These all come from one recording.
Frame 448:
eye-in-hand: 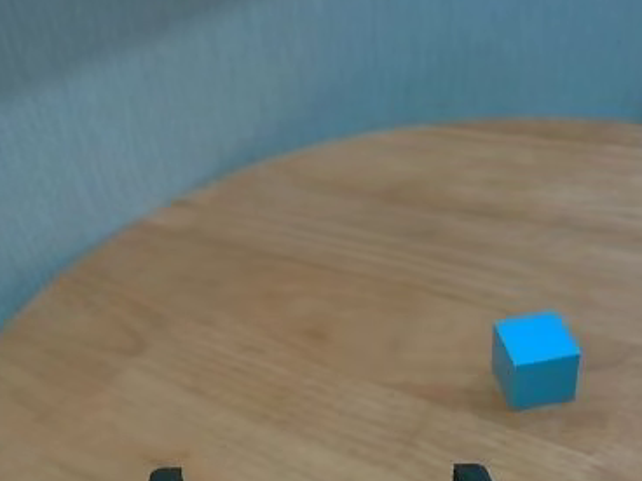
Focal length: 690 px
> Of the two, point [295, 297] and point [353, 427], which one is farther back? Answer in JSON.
{"answer": "point [295, 297]"}
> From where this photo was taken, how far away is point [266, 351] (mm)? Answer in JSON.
{"answer_mm": 378}
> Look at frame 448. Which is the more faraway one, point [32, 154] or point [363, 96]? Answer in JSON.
{"answer": "point [363, 96]"}
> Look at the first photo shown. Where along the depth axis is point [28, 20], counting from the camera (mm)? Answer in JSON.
{"answer_mm": 415}
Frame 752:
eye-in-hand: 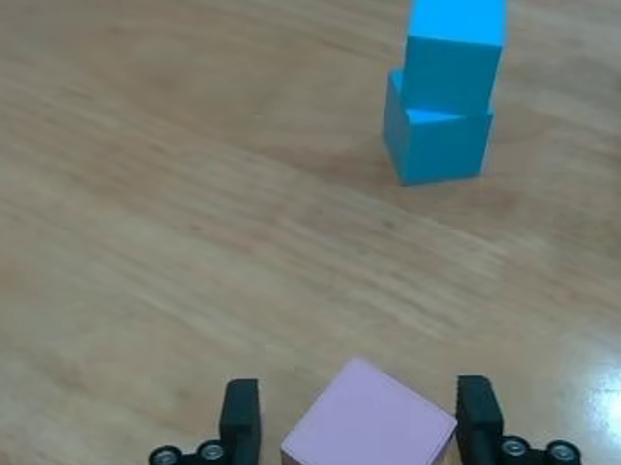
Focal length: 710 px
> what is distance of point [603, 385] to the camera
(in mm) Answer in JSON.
{"answer_mm": 206}
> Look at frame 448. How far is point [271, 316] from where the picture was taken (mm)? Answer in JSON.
{"answer_mm": 402}
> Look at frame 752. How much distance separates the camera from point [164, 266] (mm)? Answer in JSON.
{"answer_mm": 234}
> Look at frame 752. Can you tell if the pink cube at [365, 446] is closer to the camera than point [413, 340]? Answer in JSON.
{"answer": true}
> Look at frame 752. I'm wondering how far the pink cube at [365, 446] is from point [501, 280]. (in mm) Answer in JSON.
{"answer_mm": 91}
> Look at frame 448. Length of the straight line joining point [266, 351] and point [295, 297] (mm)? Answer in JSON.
{"answer_mm": 47}
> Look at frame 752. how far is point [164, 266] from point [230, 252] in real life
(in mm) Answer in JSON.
{"answer_mm": 22}
